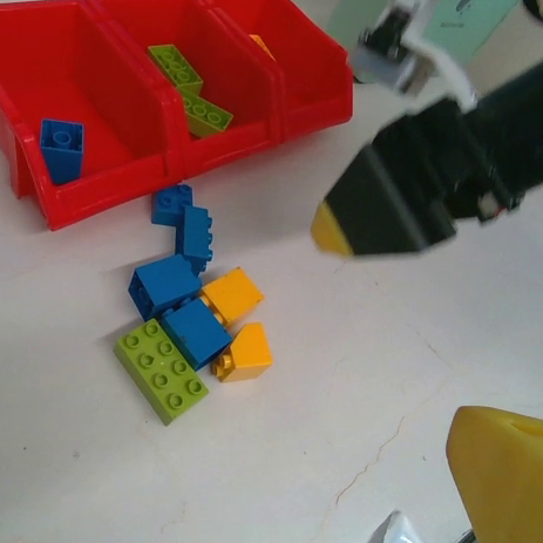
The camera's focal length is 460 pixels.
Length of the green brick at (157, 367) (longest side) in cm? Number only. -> 6
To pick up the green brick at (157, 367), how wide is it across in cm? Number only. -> 3
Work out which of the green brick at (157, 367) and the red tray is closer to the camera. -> green brick
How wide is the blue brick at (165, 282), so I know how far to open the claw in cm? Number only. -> 3
